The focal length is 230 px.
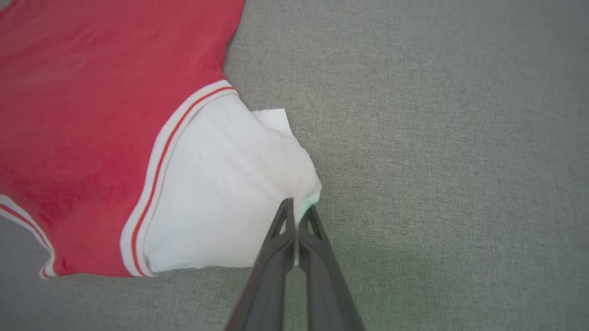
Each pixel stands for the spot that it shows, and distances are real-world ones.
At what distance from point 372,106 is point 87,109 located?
234 mm

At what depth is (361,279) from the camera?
0.147 metres

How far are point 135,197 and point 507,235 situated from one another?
0.262 m

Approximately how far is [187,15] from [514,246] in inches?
13.56

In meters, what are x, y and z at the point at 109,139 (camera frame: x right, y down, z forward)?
(-0.140, -0.032, 0.168)

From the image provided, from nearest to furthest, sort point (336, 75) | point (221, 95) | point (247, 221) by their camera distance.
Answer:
1. point (247, 221)
2. point (221, 95)
3. point (336, 75)

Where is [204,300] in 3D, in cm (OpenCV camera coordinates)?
(-5.9, 7.7, 14.5)

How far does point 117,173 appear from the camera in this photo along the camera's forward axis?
0.161m

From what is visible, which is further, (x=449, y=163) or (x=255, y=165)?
(x=449, y=163)

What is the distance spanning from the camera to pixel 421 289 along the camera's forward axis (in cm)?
14.5

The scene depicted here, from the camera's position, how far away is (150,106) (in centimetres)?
17.6

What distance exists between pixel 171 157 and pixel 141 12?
0.624ft

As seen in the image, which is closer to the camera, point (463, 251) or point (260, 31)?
point (463, 251)

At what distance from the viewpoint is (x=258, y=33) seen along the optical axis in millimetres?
223

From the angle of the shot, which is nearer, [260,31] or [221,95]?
[221,95]

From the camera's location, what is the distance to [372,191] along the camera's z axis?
0.548 feet

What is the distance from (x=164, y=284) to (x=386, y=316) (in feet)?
0.475

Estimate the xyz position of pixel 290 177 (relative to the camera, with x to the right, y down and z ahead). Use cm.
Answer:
(-0.2, -0.3, 12.7)

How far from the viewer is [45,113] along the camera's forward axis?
17.7 cm

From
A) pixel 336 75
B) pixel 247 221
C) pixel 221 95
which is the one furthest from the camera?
pixel 336 75

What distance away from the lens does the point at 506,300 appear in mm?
142

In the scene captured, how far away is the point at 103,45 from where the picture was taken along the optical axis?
0.685 ft

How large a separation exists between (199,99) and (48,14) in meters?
0.247
